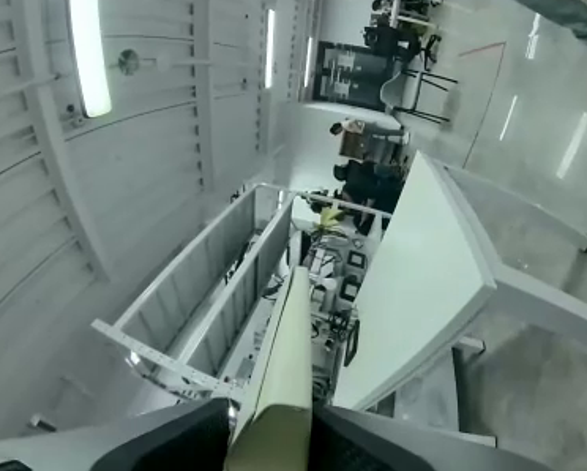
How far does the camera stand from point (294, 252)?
172.1 cm

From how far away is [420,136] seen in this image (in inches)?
135.24

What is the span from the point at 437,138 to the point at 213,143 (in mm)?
2747

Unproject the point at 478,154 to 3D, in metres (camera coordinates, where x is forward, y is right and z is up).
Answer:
(1.661, 1.460, 0.688)

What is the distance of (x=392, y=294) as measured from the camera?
598mm

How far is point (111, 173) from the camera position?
1758mm

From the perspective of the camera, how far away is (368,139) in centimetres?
492.8

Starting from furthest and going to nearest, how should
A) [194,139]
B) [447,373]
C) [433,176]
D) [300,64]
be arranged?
[300,64] → [194,139] → [447,373] → [433,176]

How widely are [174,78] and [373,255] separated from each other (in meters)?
2.618

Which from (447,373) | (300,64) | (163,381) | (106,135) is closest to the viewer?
(447,373)

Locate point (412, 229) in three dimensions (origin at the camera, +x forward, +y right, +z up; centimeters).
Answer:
(58.9, 30.4, 2.1)

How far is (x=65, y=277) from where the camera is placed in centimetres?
142.2

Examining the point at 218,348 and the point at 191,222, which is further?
the point at 191,222

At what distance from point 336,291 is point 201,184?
8.261 feet

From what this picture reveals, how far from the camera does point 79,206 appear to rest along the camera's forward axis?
1.331 metres

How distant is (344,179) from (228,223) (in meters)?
1.666

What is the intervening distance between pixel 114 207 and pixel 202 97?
5.414 feet

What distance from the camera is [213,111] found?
300.6 centimetres

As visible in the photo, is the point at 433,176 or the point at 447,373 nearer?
the point at 433,176

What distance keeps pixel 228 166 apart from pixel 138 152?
6.057ft

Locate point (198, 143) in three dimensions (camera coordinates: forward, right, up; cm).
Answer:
(290.7, -119.9, 122.4)

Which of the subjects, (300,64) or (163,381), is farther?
(300,64)

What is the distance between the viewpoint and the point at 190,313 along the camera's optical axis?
166.8 cm
